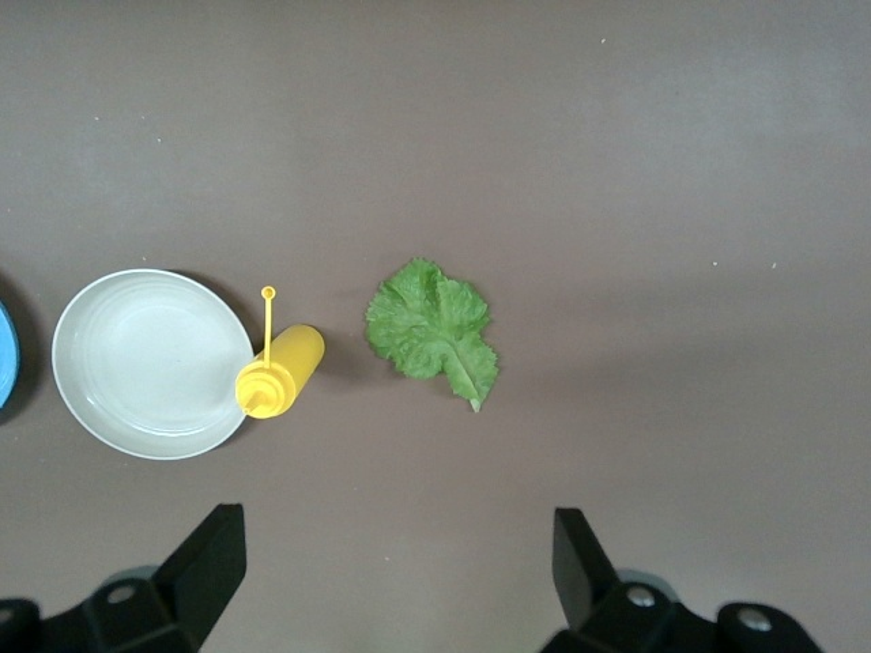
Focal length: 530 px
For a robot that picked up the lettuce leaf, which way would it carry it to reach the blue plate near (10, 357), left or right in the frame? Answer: left
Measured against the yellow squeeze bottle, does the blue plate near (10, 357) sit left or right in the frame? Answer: left
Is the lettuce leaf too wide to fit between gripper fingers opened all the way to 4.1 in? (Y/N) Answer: Y
